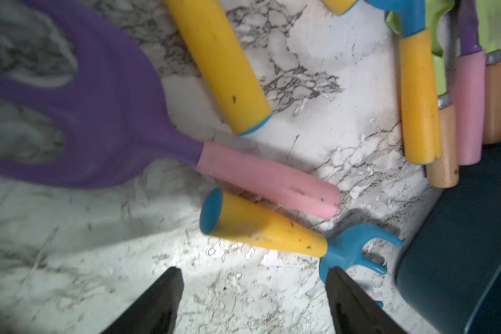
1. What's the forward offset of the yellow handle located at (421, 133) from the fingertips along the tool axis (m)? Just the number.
0.086
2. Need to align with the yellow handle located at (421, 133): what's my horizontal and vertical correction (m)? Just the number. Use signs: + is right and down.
(0.138, -0.044)
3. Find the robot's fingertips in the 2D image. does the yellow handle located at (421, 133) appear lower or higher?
higher
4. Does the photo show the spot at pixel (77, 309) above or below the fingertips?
below
